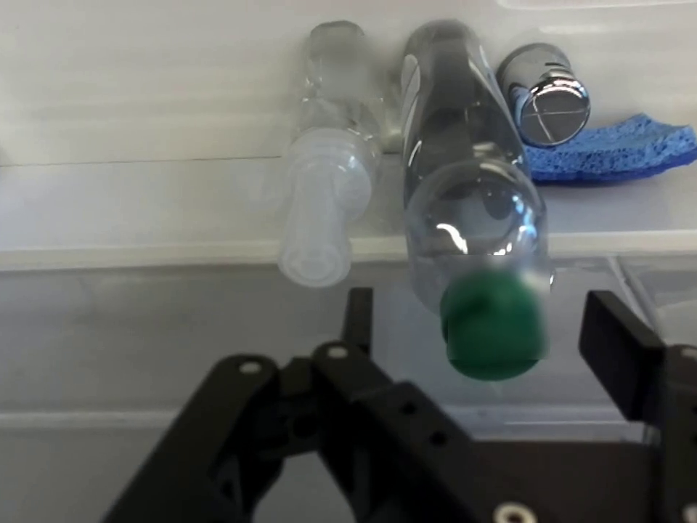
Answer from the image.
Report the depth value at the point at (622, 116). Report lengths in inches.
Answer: 13.3 inches.
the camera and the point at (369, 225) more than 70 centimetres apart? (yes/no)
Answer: No.
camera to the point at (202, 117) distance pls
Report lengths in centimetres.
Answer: 36.1 centimetres.
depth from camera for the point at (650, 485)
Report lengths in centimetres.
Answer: 8.0 centimetres.
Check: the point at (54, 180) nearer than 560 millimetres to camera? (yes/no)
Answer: Yes.
